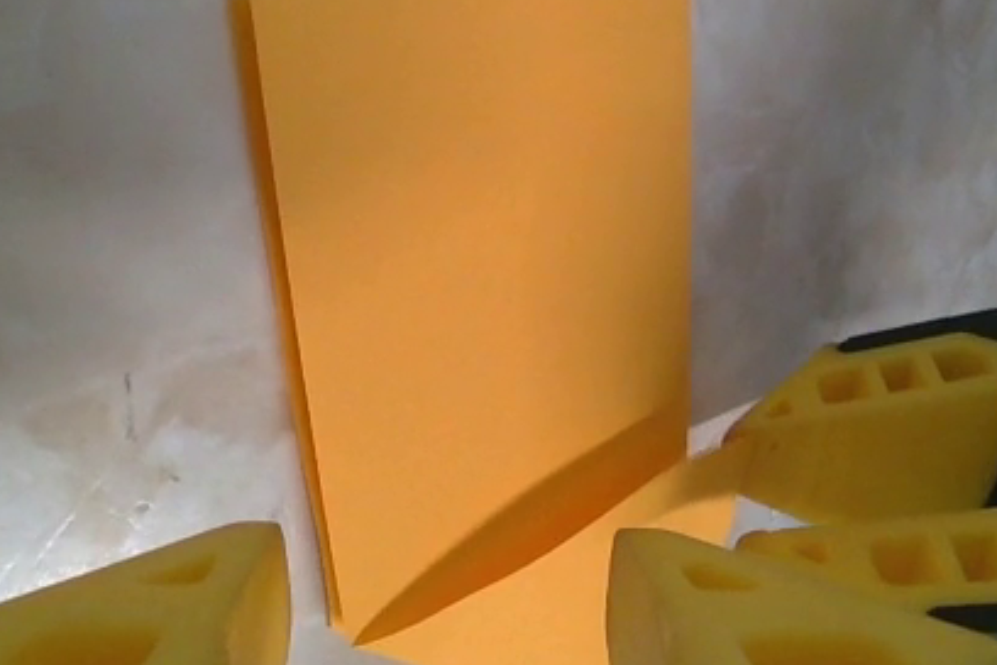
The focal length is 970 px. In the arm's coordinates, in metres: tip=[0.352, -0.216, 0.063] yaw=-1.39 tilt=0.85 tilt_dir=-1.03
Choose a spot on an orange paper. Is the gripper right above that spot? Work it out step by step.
Orange paper: at (470, 128)
Spot straight below the gripper: (187, 440)
Gap right in the image ≈ 0.051 m
Gap up in the image ≈ 0.038 m
Image right, in the arm's axes = (cos(yaw), sin(yaw)) = (cos(-1.39), sin(-1.39)) = (0.180, -0.984)
Image up, in the arm's axes = (-sin(yaw), cos(yaw)) = (0.984, 0.180)
Move = gap right × image right + gap up × image up = 0.051 × (0.180, -0.984) + 0.038 × (0.984, 0.180) = (0.047, -0.043) m
Goal = tip + move = (0.352, -0.216) + (0.047, -0.043) = (0.399, -0.259) m
Distance to move = √(0.047² + (-0.043)²) = 0.064 m
Lined up (within 0.02 m)? 0.064 ≥ 0.02, so no
